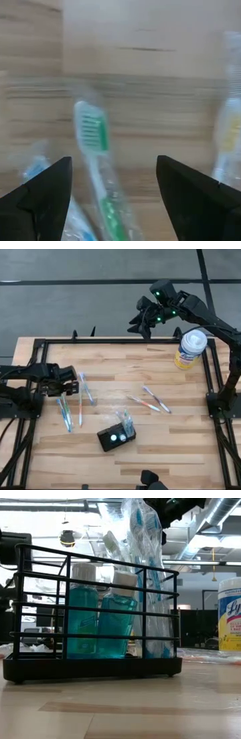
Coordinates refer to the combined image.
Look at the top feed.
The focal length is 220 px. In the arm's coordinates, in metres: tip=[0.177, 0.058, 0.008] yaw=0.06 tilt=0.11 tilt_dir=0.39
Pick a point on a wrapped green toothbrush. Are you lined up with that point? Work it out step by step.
Wrapped green toothbrush: at (97, 155)
Going straight down, the gripper lands at: (109, 142)
Gap right in the image ~ -0.008 m
Gap up in the image ~ -0.010 m
Image right, in the arm's axes = (cos(yaw), sin(yaw)) = (cos(0.06), sin(0.06)) = (0.998, 0.060)
Image up, in the arm's axes = (-sin(yaw), cos(yaw)) = (-0.060, 0.998)
Move = gap right * image right + gap up * image up = -0.008 * (0.998, 0.060) + (-0.010) * (-0.060, 0.998) = (-0.007, -0.010) m
New position = tip + move = (0.177, 0.058) + (-0.007, -0.010) = (0.170, 0.048) m
Distance to move = sqrt((-0.007)**2 + (-0.010)**2) = 0.012 m
Lined up (within 0.02 m)? 0.012 < 0.02, so yes
